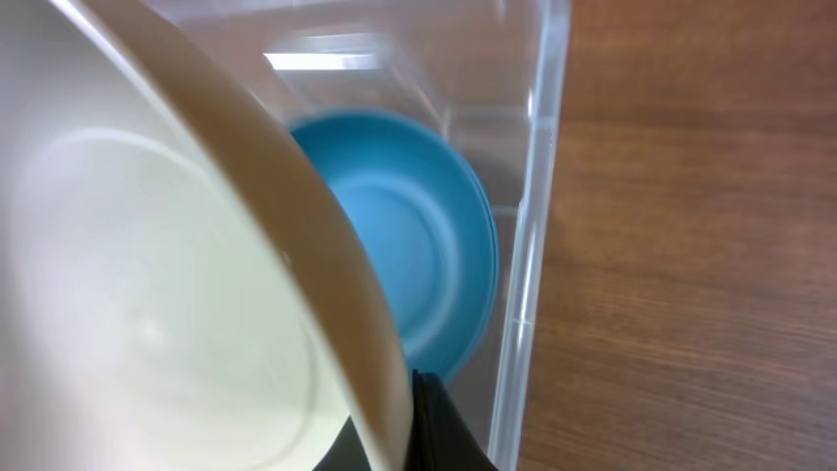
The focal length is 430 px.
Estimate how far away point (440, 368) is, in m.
0.271
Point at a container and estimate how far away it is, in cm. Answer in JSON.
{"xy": [451, 63], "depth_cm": 31.4}
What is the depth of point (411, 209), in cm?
29.0
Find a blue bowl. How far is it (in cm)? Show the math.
Location: (402, 182)
Endpoints: (362, 111), (478, 342)
Size in pixels = sqrt((478 - 362)**2 + (342 - 111)**2) = 258 px
True size ~ 16.1 cm
Depth = focal length * true size / size in pixels = 430 * 16.1 / 258 = 26.8 cm
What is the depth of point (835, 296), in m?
0.235
